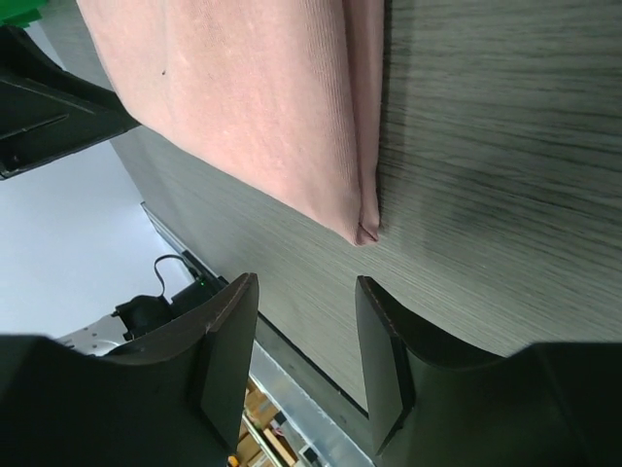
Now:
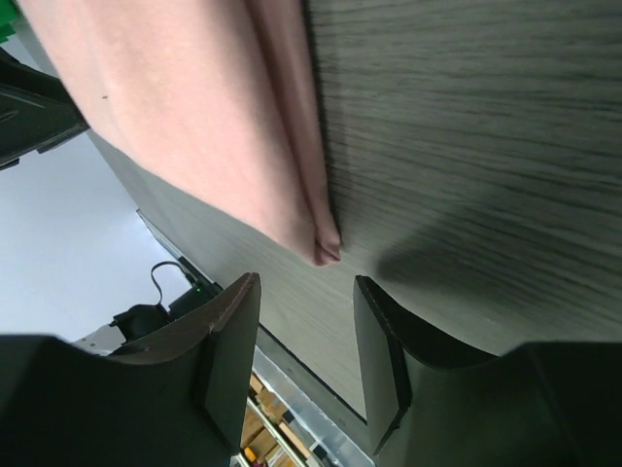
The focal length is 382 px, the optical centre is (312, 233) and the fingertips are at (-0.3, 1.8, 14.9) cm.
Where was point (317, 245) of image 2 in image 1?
[359, 224]
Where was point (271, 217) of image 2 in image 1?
[321, 193]
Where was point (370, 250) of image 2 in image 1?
[410, 230]
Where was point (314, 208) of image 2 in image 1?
[363, 186]
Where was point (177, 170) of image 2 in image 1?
[225, 148]
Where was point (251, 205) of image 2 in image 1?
[299, 182]
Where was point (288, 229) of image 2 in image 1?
[337, 205]
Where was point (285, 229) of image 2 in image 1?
[333, 205]
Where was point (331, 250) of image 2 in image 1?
[371, 231]
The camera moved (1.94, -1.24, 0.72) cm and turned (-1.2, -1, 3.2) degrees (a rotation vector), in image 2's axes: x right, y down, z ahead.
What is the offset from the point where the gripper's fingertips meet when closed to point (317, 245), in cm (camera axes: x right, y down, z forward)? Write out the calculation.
Match in image 1: (359, 224)
Lens distortion: small
With the camera's turn undone = (359, 224) rotated by (1.2, 1, -3.2) degrees = (365, 213)
Parallax in x = 365 - 317 = 48 px
Pixels from centre = 365 - 312 = 53 px
Depth = (focal length × move right - pixels from centre × move ahead) / parallax = (382 × 1.94 - 53 × 0.72) / 48 = (741.08 - 38.16) / 48 = 702.92 / 48 = 14.6 cm
Right of the camera = (x - centre x) × depth / focal length = (317 - 312) × 14.6 / 382 = 0.2 cm
Down from the camera = (y - centre y) × depth / focal length = (245 - 233) × 14.6 / 382 = 0.5 cm
From the fingertips = (right, down, depth) - fingertips = (0.2, 0.5, 14.6) - (-0.3, 1.8, 14.9) = (0.5, -1.3, -0.3) cm
If I closed now, would that point be between the fingertips? maybe
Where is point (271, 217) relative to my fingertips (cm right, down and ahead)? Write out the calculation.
Match in image 1: (321, 193)
Lens distortion: small
With the camera's turn undone = (321, 193) rotated by (1.2, 1, -3.2) degrees = (325, 184)
Parallax in x = 325 - 271 = 54 px
Pixels from centre = 325 - 312 = 13 px
Depth = (focal length × move right - pixels from centre × move ahead) / parallax = (382 × 1.94 - 13 × 0.72) / 54 = (741.08 - 9.36) / 54 = 731.72 / 54 = 13.6 cm
Right of the camera = (x - centre x) × depth / focal length = (271 - 312) × 13.6 / 382 = -1.5 cm
Down from the camera = (y - centre y) × depth / focal length = (217 - 233) × 13.6 / 382 = -0.6 cm
From the fingertips = (right, down, depth) - fingertips = (-1.5, -0.6, 13.6) - (-0.3, 1.8, 14.9) = (-1.2, -2.4, -1.3) cm
If I closed now, would that point be between the fingertips? no
